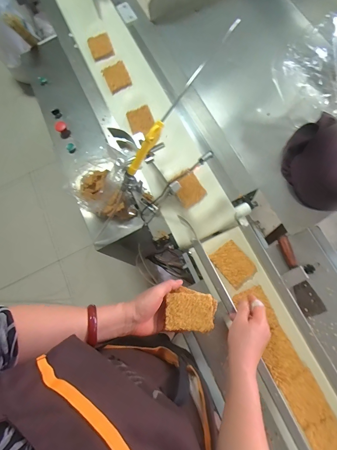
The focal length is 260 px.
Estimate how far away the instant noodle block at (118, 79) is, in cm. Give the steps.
Endpoints: (110, 65), (123, 89)
Physical size ~ 8.2 cm
Apparent size = sqrt((123 - 110)**2 + (89 - 65)**2) = 27 px
Depth = focal length * physical size / apparent size = 260 * 8.2 / 27 = 79.0 cm
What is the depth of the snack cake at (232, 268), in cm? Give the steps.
Endpoints: (219, 247), (247, 280)
Physical size ~ 10.0 cm
Apparent size = sqrt((247 - 219)**2 + (280 - 247)**2) = 43 px
Depth = focal length * physical size / apparent size = 260 * 10.0 / 43 = 60.5 cm
